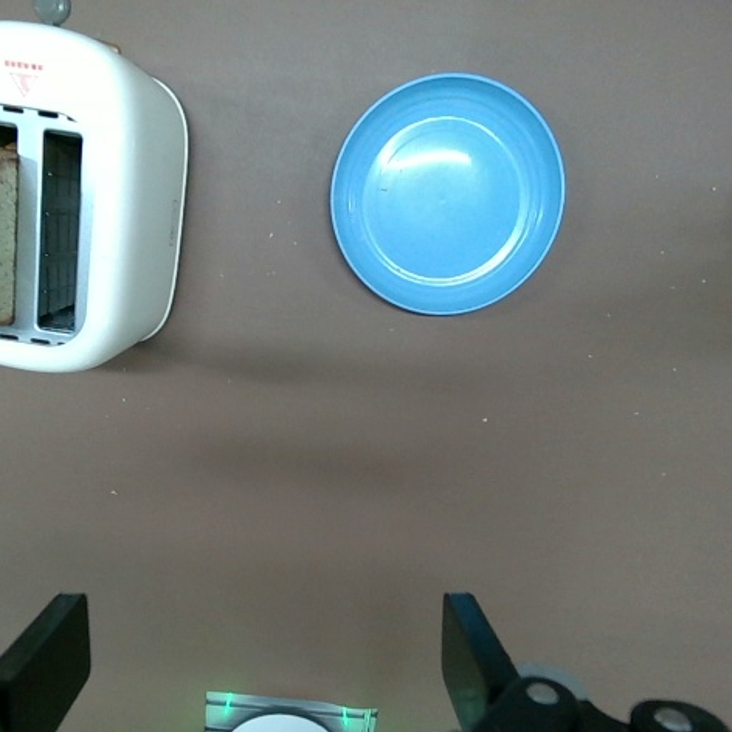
how far is the blue plate located at (447, 179) in front of gripper along the direction its pointing
Use inches. Digits only.
Answer: 14.8
how far is the toaster located at (95, 127) in front of gripper along the direction its pointing
Use inches. Digits only.
Answer: 9.0
What is the two-direction offset between the gripper axis and the blue plate located at (447, 179), in inches?
Answer: right: 5.2, up: 8.0
pointing at the toaster located at (95, 127): required horizontal and vertical move
Use inches.
Answer: left: 4.8, up: 7.9
